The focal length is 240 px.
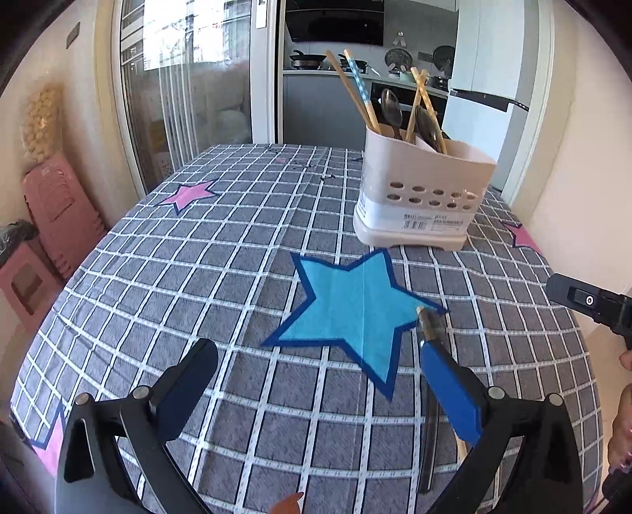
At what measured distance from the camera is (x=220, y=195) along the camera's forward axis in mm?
364

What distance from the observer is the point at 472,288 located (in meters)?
0.24

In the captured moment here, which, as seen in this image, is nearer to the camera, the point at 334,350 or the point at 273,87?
the point at 334,350

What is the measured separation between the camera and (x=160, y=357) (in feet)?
0.56

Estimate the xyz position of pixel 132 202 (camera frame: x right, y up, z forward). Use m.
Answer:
(-0.867, 0.316, 0.860)

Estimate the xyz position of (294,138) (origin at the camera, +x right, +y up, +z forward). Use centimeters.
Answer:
(-21.4, 114.9, 189.6)

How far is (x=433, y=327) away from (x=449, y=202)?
0.14 metres

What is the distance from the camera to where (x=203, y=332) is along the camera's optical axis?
0.19 m

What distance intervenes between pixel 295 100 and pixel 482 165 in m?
1.97

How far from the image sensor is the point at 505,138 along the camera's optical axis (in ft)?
1.45

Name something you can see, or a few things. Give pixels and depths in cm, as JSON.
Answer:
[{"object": "checked tablecloth", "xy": [198, 277], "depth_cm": 23.9}, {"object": "blue star", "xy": [356, 308], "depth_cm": 22.2}, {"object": "pale plastic utensil holder", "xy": [419, 194], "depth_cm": 23.4}]

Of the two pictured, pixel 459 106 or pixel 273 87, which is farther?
pixel 459 106

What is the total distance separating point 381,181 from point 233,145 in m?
0.52

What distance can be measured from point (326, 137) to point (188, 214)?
6.038 ft

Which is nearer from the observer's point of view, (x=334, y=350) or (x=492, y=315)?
(x=334, y=350)

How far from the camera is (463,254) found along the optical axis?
0.934 feet

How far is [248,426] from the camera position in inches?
5.62

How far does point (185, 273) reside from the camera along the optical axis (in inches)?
9.51
